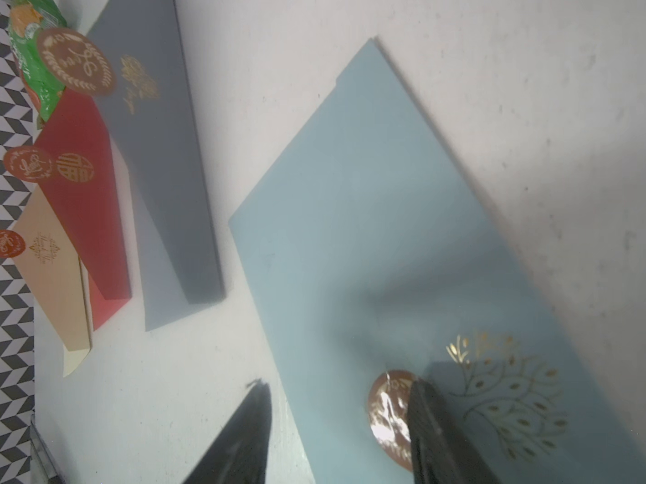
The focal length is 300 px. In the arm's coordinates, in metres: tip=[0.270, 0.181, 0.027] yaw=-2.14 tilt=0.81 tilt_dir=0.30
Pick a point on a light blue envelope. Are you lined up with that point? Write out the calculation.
Light blue envelope: pixel (388, 282)
Where the gripper would land if lowered vertically: (356, 376)
Offset right in the image ≈ 0.013 m
Offset up in the image ≈ 0.032 m
Image right, in the arm's axes = (cos(yaw), sin(yaw)) = (cos(-2.14), sin(-2.14)) = (-0.539, -0.842)
Image up, in the arm's axes = (-sin(yaw), cos(yaw)) = (0.842, -0.539)
Move = offset right × image right + offset up × image up = 0.013 × (-0.539, -0.842) + 0.032 × (0.842, -0.539) = (0.020, -0.028) m
Goal = tip + move = (0.270, 0.181) + (0.020, -0.028) = (0.290, 0.153) m
Length of the move = √(0.020² + (-0.028)²) = 0.034 m
Lined up (within 0.02 m)? 0.034 ≥ 0.02, so no
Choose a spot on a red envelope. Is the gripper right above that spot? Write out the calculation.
Red envelope: pixel (78, 189)
Where the gripper would land if lowered vertically: (356, 376)
Offset right in the image ≈ -0.249 m
Offset up in the image ≈ 0.078 m
Image right, in the arm's axes = (cos(yaw), sin(yaw)) = (cos(-2.14), sin(-2.14)) = (-0.539, -0.842)
Image up, in the arm's axes = (-sin(yaw), cos(yaw)) = (0.842, -0.539)
Move = offset right × image right + offset up × image up = -0.249 × (-0.539, -0.842) + 0.078 × (0.842, -0.539) = (0.200, 0.168) m
Goal = tip + move = (0.270, 0.181) + (0.200, 0.168) = (0.470, 0.349) m
Length of the move = √(0.200² + 0.168²) = 0.261 m
Lined up (within 0.02 m)? 0.261 ≥ 0.02, so no
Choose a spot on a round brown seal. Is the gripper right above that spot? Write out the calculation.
Round brown seal: pixel (75, 59)
Where the gripper would land if lowered vertically: (356, 376)
Offset right in the image ≈ -0.118 m
Offset up in the image ≈ 0.122 m
Image right, in the arm's axes = (cos(yaw), sin(yaw)) = (cos(-2.14), sin(-2.14)) = (-0.539, -0.842)
Image up, in the arm's axes = (-sin(yaw), cos(yaw)) = (0.842, -0.539)
Move = offset right × image right + offset up × image up = -0.118 × (-0.539, -0.842) + 0.122 × (0.842, -0.539) = (0.166, 0.034) m
Goal = tip + move = (0.270, 0.181) + (0.166, 0.034) = (0.436, 0.215) m
Length of the move = √(0.166² + 0.034²) = 0.169 m
Lined up (within 0.02 m)? 0.169 ≥ 0.02, so no
